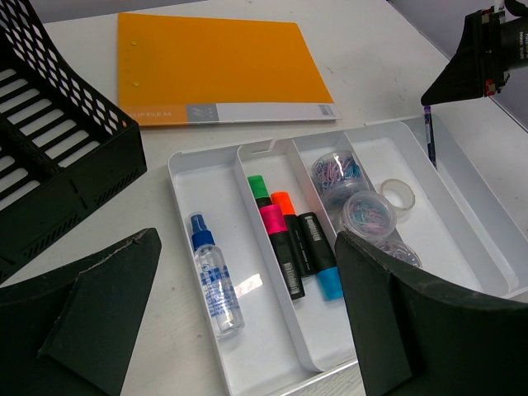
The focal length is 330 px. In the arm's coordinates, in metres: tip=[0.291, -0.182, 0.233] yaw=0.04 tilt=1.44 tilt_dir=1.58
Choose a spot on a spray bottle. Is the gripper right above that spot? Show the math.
Spray bottle: at (215, 276)
Spot straight below the gripper: (213, 320)
Error right in the picture ≈ 0.000 m
Error up in the picture ≈ 0.043 m
Picture right, in the arm's axes = (cos(yaw), sin(yaw)) = (cos(0.04), sin(0.04)) = (0.999, 0.040)
Picture up, in the arm's axes = (-sin(yaw), cos(yaw)) = (-0.040, 0.999)
Move = error right × picture right + error up × picture up = 0.000 × (0.999, 0.040) + 0.043 × (-0.040, 0.999) = (-0.002, 0.043) m
Target = tip + move = (0.291, -0.182) + (-0.002, 0.043) = (0.289, -0.139) m
Distance to move = √((-0.002)² + 0.043²) = 0.043 m
Lined up (within 0.02 m)? 0.043 ≥ 0.02, so no
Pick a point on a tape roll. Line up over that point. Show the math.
Tape roll: at (398, 194)
Spot straight below the gripper: (213, 320)
Error right in the picture ≈ 0.244 m
Error up in the picture ≈ 0.182 m
Picture right, in the arm's axes = (cos(yaw), sin(yaw)) = (cos(0.04), sin(0.04)) = (0.999, 0.040)
Picture up, in the arm's axes = (-sin(yaw), cos(yaw)) = (-0.040, 0.999)
Move = error right × picture right + error up × picture up = 0.244 × (0.999, 0.040) + 0.182 × (-0.040, 0.999) = (0.236, 0.192) m
Target = tip + move = (0.291, -0.182) + (0.236, 0.192) = (0.527, 0.010) m
Distance to move = √(0.236² + 0.192²) = 0.304 m
Already lined up (within 0.02 m)? 0.304 ≥ 0.02, so no
